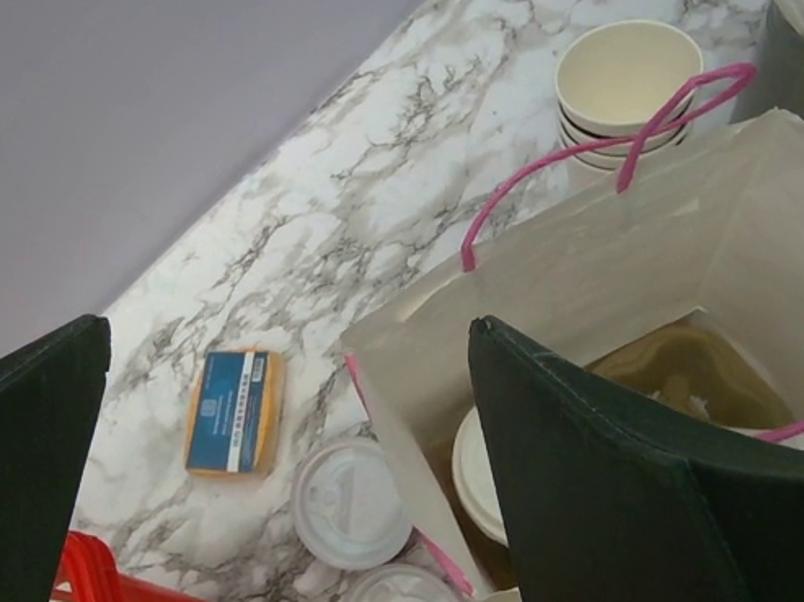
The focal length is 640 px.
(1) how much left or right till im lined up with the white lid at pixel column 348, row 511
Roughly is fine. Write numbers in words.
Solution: right by three centimetres
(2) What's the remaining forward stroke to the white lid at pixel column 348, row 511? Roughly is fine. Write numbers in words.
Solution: seven centimetres
